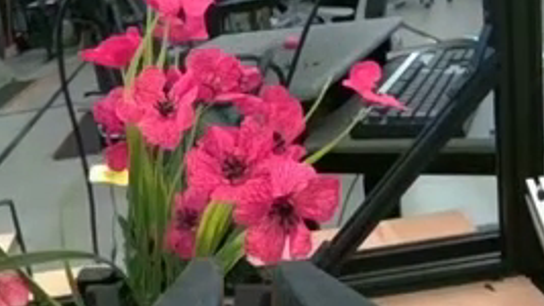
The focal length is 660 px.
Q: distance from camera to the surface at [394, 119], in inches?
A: 37.3 inches.
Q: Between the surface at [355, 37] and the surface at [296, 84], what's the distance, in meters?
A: 0.355 meters.
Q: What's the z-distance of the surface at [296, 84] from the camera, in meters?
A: 1.046 meters.
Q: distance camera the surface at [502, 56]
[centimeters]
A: 64.1 centimeters.
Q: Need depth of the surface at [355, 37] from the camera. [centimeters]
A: 135.4 centimeters.
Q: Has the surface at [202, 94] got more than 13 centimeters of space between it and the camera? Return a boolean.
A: True
